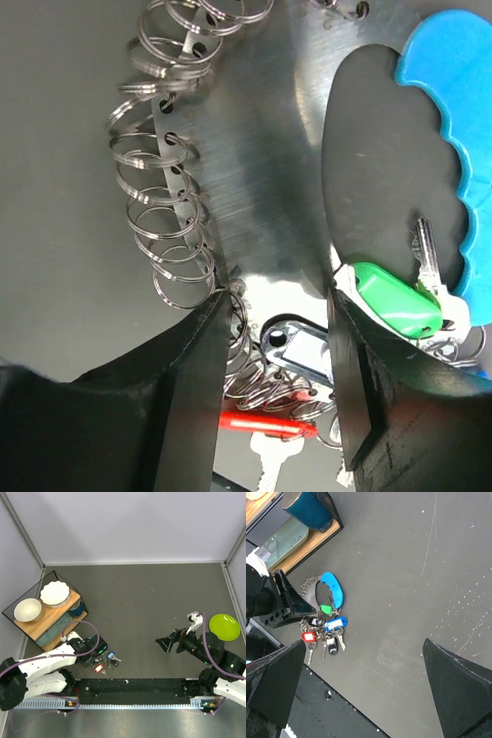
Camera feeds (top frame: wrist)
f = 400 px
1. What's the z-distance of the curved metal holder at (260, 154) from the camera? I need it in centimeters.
13 cm
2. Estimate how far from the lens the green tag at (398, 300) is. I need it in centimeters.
15 cm
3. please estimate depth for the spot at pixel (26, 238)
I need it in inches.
6 in
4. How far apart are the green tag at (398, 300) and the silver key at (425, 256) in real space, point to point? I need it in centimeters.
2 cm
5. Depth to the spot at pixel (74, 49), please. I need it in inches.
5 in
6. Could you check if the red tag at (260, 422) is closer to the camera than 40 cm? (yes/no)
yes
